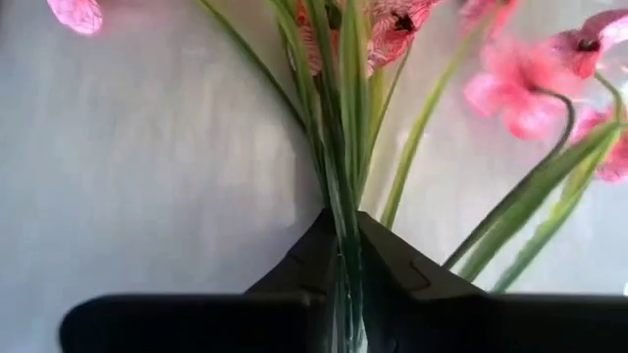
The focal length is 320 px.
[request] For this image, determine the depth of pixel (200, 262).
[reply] About 9.1 centimetres.
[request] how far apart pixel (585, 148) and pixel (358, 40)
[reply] About 10.2 centimetres.
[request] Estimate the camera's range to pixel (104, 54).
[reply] About 9.2 centimetres.
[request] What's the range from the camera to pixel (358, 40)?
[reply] About 10.4 centimetres.
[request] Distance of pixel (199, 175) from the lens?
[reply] About 9.4 centimetres.
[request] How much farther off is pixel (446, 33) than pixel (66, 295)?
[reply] About 3.8 centimetres.
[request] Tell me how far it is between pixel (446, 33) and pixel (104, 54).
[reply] About 11.8 centimetres.
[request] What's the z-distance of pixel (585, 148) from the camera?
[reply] About 12.5 centimetres.
